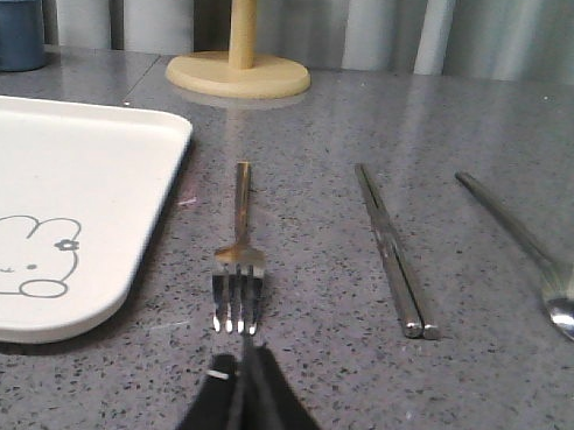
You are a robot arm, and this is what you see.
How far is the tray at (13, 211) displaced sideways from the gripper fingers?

left: 123 millimetres

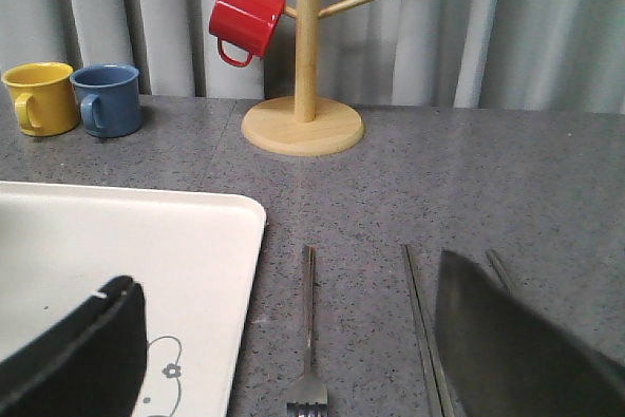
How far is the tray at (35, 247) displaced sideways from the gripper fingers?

left: 209 millimetres

